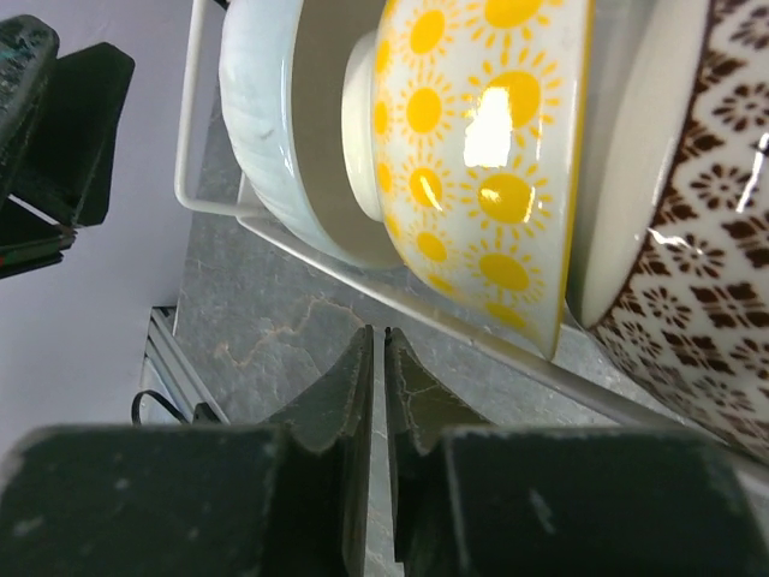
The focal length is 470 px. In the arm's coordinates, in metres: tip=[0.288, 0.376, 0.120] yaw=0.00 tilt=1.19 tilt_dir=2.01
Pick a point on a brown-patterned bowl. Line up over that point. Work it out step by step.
Brown-patterned bowl: at (671, 297)
Going straight down, the gripper lands at: (544, 342)
Offset right in the picture ≈ 0.090 m
Offset up in the picture ≈ 0.007 m
Picture right, in the arm's axes = (cos(yaw), sin(yaw)) = (cos(0.00), sin(0.00)) = (1.000, 0.000)
Picture up, in the arm's axes = (-sin(yaw), cos(yaw)) = (0.000, 1.000)
Move = offset right × picture right + offset up × picture up = 0.090 × (1.000, 0.000) + 0.007 × (0.000, 1.000) = (0.090, 0.007) m
Goal = tip + move = (0.288, 0.376) + (0.090, 0.007) = (0.378, 0.383) m
Distance to move = √(0.090² + 0.007²) = 0.090 m
Already lined up (within 0.02 m)? 0.090 ≥ 0.02, so no
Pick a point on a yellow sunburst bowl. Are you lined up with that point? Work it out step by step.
Yellow sunburst bowl: at (463, 96)
Going straight down, the gripper lands at: (544, 342)
Offset right in the picture ≈ 0.064 m, after correcting for the viewing angle (in raw pixels, the point is left of the landing spot)
Offset up in the picture ≈ 0.042 m
Picture right, in the arm's axes = (cos(yaw), sin(yaw)) = (cos(0.00), sin(0.00)) = (1.000, 0.000)
Picture up, in the arm's axes = (-sin(yaw), cos(yaw)) = (0.000, 1.000)
Move = offset right × picture right + offset up × picture up = 0.064 × (1.000, 0.000) + 0.042 × (0.000, 1.000) = (0.064, 0.042) m
Goal = tip + move = (0.288, 0.376) + (0.064, 0.042) = (0.352, 0.418) m
Distance to move = √(0.064² + 0.042²) = 0.077 m
Lined up (within 0.02 m)? 0.077 ≥ 0.02, so no
